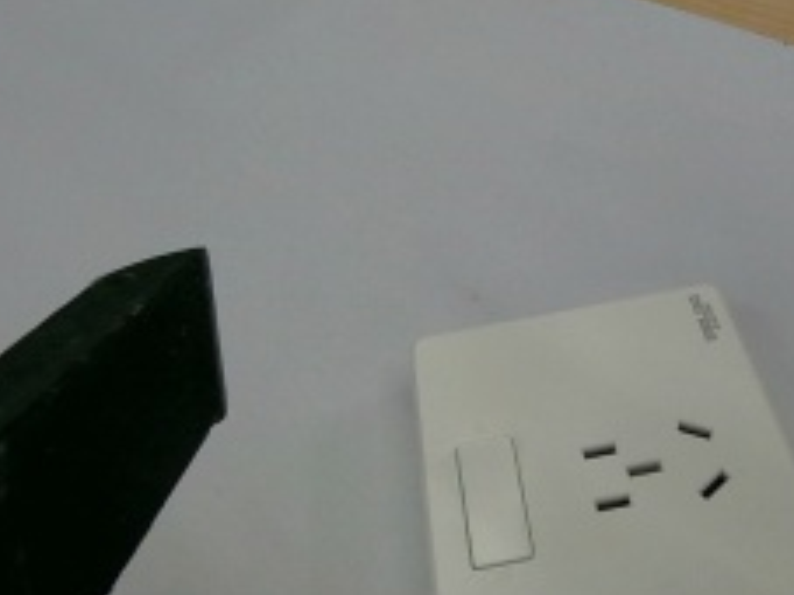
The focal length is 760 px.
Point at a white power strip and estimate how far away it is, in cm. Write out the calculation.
Position in the image: (631, 530)
Opposite edges: (426, 496), (792, 464)
Span in pixels = sqrt((792 - 426)^2 + (496 - 464)^2) = 367 px
Real span ≈ 8.4 cm
Depth = focal length * real span / span in pixels = 760 * 8.4 / 367 = 17.4 cm
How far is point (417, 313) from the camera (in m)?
0.24
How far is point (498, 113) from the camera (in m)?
0.30
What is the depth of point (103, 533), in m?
0.07
